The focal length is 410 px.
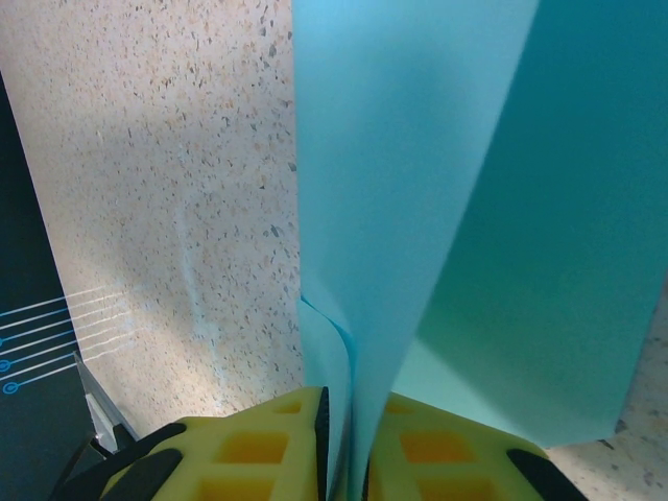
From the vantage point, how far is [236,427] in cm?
7.0

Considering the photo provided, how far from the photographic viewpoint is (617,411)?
7.8 cm

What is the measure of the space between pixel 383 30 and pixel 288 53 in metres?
0.04

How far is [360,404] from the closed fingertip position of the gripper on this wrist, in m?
0.01

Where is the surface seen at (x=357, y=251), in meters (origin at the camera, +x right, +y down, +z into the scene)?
(0.006, -0.001, 0.115)

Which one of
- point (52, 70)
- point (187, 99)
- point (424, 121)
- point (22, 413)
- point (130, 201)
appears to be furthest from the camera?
point (22, 413)

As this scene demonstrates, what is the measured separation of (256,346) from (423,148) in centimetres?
12.2

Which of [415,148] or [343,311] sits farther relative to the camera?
[343,311]

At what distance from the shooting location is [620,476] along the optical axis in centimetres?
8.1

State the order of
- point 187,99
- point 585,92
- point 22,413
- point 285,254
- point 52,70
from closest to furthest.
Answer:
point 585,92 → point 285,254 → point 187,99 → point 52,70 → point 22,413

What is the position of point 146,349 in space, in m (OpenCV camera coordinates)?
(-0.147, 0.073, 0.316)

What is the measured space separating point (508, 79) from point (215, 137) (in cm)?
11.8

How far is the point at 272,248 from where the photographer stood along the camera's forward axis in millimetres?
151

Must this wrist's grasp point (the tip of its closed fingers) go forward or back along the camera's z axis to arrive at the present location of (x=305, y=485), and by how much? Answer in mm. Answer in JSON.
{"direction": "back", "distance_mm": 38}

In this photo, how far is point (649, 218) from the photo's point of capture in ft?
0.22

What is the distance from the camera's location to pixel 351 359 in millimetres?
124

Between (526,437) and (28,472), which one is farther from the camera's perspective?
(28,472)

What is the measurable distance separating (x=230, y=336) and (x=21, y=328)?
21.88 inches

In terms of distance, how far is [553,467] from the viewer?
5.7 cm

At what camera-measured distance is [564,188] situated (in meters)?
0.07

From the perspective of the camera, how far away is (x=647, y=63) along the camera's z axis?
61 mm

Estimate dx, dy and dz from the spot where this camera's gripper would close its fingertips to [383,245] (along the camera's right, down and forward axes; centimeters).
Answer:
(1.1, -3.7, 1.4)

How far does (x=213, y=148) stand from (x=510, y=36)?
122 mm

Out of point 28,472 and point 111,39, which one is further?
point 28,472

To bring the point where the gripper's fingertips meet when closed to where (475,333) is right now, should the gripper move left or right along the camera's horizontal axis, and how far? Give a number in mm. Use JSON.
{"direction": "right", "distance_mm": 30}

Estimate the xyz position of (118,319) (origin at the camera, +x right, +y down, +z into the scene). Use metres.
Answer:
(-0.193, 0.058, 0.362)

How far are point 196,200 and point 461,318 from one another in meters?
0.14
